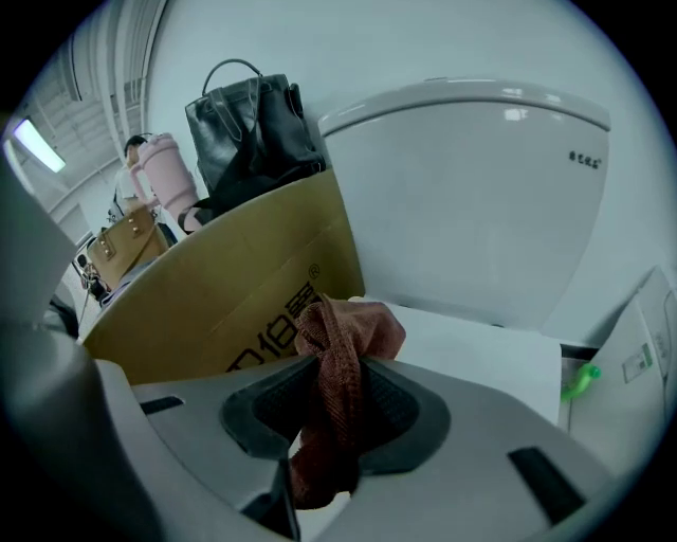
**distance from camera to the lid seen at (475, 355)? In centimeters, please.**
15.0 cm

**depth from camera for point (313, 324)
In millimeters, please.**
113 mm

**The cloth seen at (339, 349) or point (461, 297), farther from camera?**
point (461, 297)

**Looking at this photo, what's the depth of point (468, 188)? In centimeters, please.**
12.6 cm

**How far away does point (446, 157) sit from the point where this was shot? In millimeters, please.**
120 mm

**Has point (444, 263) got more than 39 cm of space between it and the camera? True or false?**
false

